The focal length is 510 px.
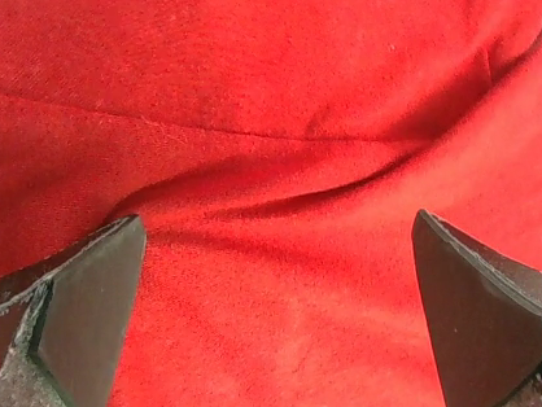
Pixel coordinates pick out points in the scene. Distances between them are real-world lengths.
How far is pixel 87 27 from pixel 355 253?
4.81 inches

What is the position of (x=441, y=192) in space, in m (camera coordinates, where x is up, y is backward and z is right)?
(0.005, -0.215, 0.073)

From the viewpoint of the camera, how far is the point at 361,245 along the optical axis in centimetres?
19.7

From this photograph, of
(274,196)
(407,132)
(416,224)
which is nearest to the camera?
(416,224)

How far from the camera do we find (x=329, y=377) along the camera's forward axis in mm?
208

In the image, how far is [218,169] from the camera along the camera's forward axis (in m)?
0.165

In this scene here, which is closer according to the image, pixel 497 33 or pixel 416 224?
pixel 416 224

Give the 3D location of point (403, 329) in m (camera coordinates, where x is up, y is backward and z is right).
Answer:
(-0.053, -0.217, 0.056)

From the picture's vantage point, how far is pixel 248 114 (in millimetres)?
167

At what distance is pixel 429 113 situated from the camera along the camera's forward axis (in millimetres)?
205

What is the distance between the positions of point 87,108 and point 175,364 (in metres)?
0.089

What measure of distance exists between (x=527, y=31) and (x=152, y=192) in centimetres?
18.4

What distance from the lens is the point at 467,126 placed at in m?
0.213

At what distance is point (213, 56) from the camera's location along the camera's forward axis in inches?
6.12

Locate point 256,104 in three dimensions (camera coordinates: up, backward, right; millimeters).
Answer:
(33, -167, -5)

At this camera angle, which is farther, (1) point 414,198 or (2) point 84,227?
(1) point 414,198

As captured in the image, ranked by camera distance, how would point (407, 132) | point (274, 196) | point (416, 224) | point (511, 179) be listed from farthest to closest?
1. point (511, 179)
2. point (407, 132)
3. point (274, 196)
4. point (416, 224)

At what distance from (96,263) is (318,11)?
4.37 inches

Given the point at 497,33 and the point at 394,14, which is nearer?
the point at 394,14

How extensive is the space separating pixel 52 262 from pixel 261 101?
0.284 feet

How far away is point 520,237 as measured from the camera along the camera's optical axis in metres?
0.253

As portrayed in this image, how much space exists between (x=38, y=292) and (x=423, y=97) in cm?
16.1

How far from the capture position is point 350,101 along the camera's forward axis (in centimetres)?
18.4
